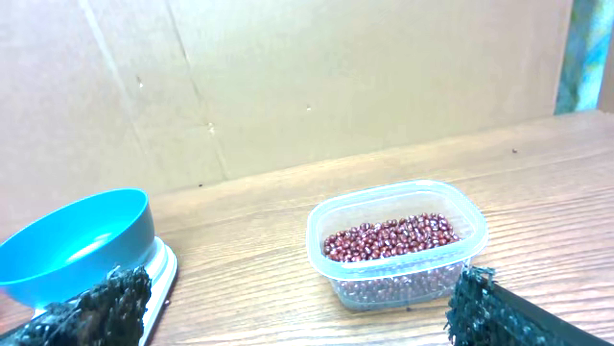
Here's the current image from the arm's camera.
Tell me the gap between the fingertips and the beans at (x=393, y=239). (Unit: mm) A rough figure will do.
roughly 239 millimetres
